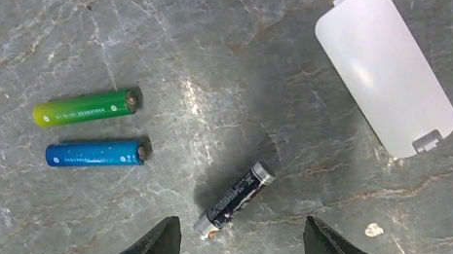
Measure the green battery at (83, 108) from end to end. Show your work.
True span ≈ 4.5 cm
Opposite edges: (33, 116), (136, 101)
Span in the image = √((136 − 33)² + (116 − 101)²) = 104 px
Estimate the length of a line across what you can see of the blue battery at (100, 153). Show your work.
True span ≈ 4.3 cm
Opposite edges: (46, 155), (145, 152)
Span in the image = √((145 − 46)² + (155 − 152)²) = 99 px
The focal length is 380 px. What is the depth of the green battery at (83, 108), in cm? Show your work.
Depth = focal length × true span ÷ span in the image = 380 × 4.5 ÷ 104 = 16.4 cm
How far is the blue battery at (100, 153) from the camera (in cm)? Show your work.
Depth = focal length × true span ÷ span in the image = 380 × 4.3 ÷ 99 = 16.5 cm
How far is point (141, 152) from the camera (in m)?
0.160
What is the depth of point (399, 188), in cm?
15.4
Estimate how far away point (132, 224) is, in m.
0.178
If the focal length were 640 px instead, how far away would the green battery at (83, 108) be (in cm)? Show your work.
Depth = focal length × true span ÷ span in the image = 640 × 4.5 ÷ 104 = 27.7 cm
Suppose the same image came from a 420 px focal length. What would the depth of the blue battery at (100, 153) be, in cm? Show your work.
Depth = focal length × true span ÷ span in the image = 420 × 4.3 ÷ 99 = 18.2 cm
